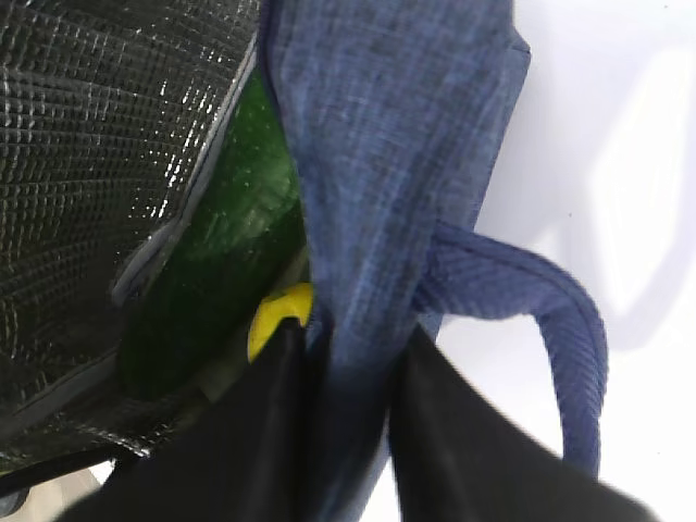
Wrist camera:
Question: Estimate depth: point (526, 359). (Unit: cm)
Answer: 25.6cm

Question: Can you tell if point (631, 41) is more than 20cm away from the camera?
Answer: Yes

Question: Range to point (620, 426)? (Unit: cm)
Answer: 23.8cm

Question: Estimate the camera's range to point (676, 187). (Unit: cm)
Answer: 23.0cm

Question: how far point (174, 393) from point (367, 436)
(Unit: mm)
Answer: 174mm

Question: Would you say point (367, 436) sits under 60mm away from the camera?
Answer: No

